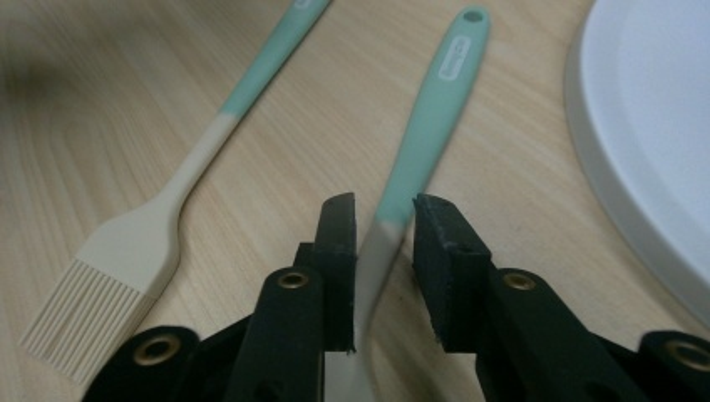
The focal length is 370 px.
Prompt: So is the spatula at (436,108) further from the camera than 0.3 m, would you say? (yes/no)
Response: no

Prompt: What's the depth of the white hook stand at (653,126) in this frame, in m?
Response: I'd estimate 0.114 m.

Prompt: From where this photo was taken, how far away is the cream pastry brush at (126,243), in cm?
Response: 11.8 cm, roughly.

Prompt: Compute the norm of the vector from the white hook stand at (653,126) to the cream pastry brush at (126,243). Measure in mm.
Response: Best guess: 172 mm.

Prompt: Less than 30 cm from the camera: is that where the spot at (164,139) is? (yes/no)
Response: yes

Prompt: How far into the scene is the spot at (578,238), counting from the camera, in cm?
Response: Approximately 11.1 cm.

